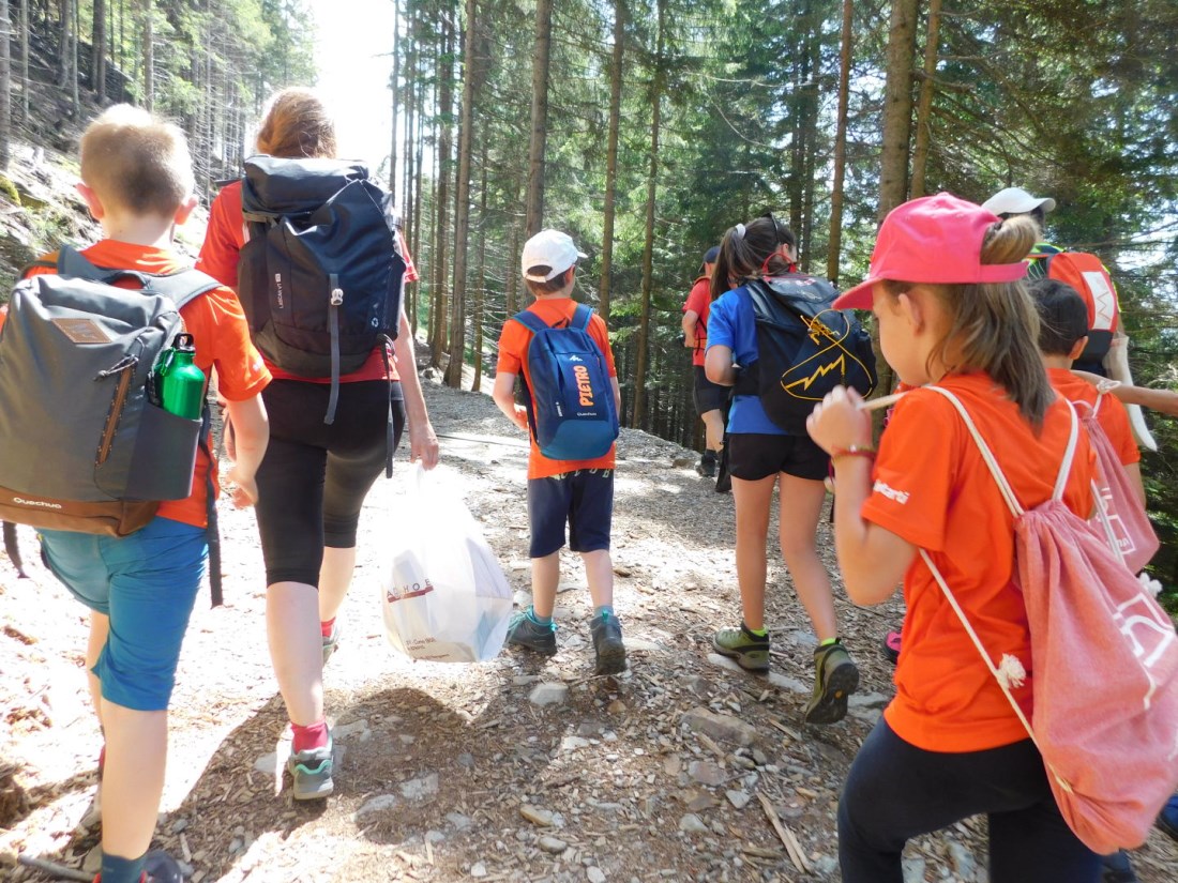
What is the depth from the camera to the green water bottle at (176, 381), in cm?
175.8
